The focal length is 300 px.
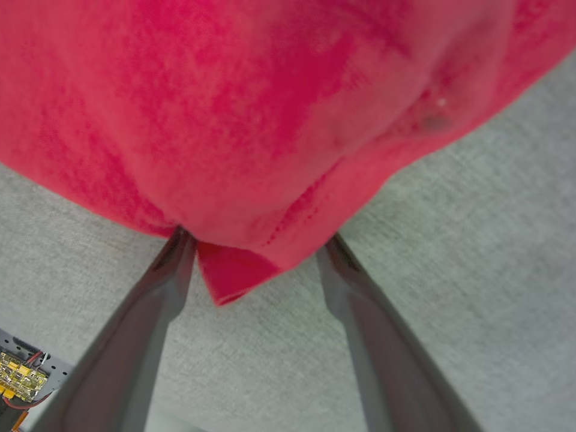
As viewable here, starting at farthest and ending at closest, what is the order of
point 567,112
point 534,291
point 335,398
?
point 335,398 → point 534,291 → point 567,112

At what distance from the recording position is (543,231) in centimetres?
8.7

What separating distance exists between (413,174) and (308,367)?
3.09 inches

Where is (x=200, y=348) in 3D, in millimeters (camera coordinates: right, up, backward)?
(-33, -51, -110)

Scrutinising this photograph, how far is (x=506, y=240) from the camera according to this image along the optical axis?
8.8cm

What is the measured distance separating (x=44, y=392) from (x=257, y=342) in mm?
497

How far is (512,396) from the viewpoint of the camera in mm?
123

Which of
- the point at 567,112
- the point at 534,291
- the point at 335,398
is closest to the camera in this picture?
the point at 567,112

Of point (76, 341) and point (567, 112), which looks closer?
point (567, 112)

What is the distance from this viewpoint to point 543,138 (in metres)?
0.075

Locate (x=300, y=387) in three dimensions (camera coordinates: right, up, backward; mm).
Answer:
(5, -68, -118)

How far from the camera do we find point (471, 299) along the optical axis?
98mm

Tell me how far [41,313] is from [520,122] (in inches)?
7.20

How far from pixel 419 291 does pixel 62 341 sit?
0.154m

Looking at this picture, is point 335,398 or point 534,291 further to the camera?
point 335,398

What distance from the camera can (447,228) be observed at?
8.6 centimetres

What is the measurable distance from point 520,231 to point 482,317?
3.2 centimetres

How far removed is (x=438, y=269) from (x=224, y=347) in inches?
3.06

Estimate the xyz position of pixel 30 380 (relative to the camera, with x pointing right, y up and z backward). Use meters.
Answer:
(-0.370, -0.240, -0.371)

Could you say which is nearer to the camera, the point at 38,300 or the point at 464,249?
the point at 464,249

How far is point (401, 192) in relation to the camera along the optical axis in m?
0.083

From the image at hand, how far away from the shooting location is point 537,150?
0.076 meters

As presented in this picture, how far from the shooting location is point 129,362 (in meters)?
0.057
